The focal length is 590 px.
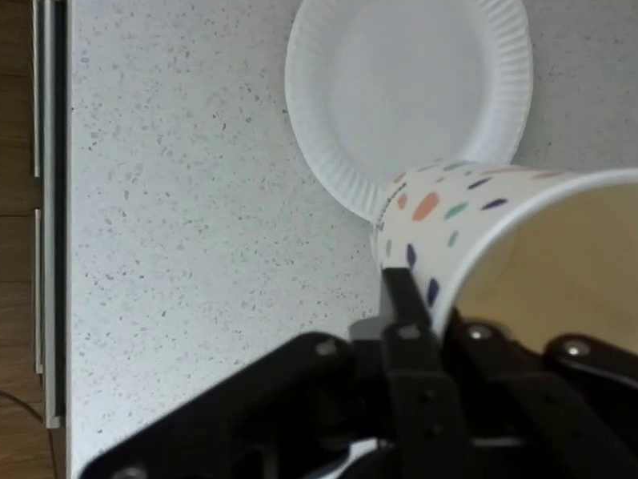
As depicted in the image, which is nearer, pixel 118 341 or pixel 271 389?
pixel 271 389

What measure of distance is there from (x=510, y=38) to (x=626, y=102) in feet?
0.603

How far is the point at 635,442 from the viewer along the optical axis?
11.1 cm

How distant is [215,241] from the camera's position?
404 mm

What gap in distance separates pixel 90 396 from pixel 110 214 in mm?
122

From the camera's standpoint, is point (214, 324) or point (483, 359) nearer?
point (483, 359)

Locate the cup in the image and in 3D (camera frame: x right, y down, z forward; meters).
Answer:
(463, 215), at (0.039, -0.006, 0.160)

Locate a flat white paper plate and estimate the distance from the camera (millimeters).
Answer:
(412, 74), 444 millimeters

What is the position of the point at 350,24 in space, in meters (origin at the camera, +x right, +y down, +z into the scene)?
(0.021, -0.151, 0.415)

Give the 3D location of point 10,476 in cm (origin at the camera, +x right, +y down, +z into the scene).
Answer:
(-64.7, 49.9, 120.9)

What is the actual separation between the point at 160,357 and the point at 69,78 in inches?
7.46

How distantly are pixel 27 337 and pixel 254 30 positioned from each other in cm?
101.6

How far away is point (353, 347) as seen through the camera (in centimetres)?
13.1

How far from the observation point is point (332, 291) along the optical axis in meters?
0.457

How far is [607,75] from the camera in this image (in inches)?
21.80

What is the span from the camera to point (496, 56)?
464 millimetres

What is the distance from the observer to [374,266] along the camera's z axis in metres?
0.471

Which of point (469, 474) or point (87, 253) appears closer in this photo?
point (469, 474)

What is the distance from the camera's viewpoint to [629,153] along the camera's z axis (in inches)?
23.19
